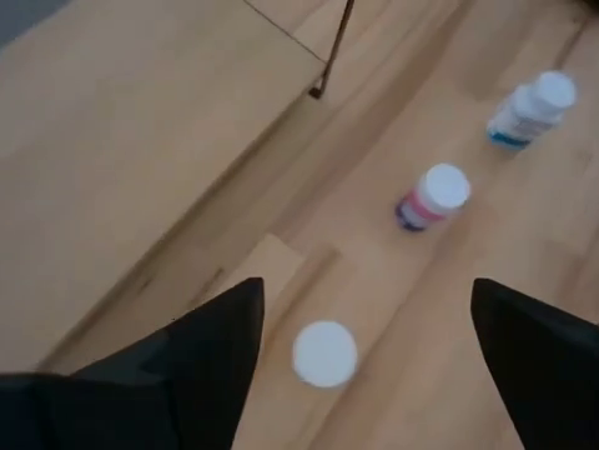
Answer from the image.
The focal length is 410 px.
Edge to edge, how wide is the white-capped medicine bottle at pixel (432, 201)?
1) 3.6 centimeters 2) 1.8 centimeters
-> 1)
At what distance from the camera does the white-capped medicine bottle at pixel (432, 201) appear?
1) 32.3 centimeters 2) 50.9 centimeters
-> 1)
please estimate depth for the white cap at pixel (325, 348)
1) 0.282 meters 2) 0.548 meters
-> 1)
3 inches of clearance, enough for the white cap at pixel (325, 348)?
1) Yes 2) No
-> 1)
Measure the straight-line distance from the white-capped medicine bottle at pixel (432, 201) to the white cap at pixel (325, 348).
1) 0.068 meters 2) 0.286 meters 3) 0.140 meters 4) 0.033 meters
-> 3)
